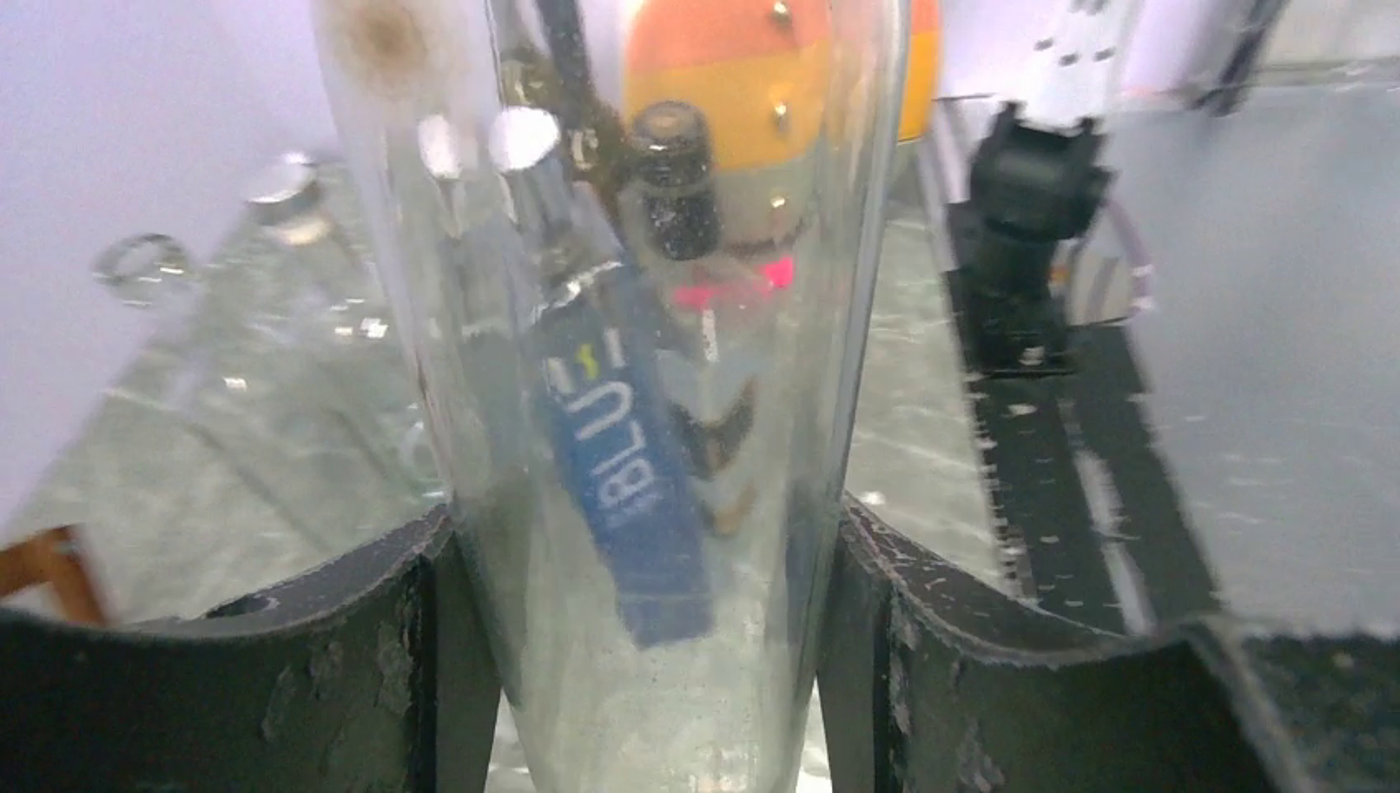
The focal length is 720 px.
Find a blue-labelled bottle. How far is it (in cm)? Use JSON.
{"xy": [595, 321], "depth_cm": 7.3}
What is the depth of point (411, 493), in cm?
48.6
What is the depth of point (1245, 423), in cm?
46.6
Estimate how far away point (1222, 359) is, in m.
0.501
